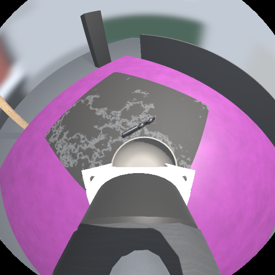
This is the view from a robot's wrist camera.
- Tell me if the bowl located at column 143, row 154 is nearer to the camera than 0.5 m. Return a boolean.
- True
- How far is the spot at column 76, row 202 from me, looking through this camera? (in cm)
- I'd say 18.6 cm.
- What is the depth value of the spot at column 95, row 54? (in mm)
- It's about 1688 mm away.
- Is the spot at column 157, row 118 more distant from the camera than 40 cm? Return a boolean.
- False
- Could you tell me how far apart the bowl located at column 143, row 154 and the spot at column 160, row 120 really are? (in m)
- It's about 0.104 m.
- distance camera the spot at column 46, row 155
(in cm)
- The camera is 24.3 cm from the spot at column 46, row 155.
